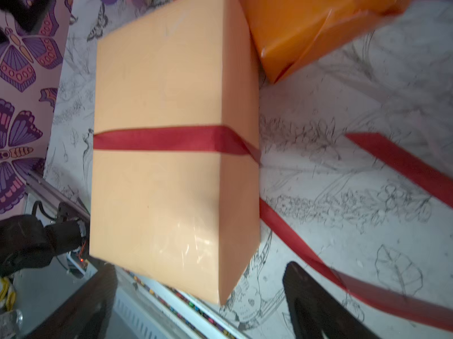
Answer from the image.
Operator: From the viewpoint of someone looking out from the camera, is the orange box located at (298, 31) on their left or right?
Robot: right
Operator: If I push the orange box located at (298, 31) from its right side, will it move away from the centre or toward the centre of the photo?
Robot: toward the centre
